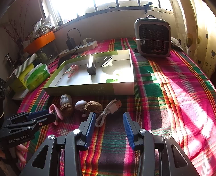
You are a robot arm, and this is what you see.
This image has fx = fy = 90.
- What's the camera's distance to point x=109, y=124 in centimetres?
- ~13.6cm
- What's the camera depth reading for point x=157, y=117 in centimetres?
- ~12.5cm
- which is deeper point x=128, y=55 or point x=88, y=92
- point x=128, y=55
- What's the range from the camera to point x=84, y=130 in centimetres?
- ~7.8cm
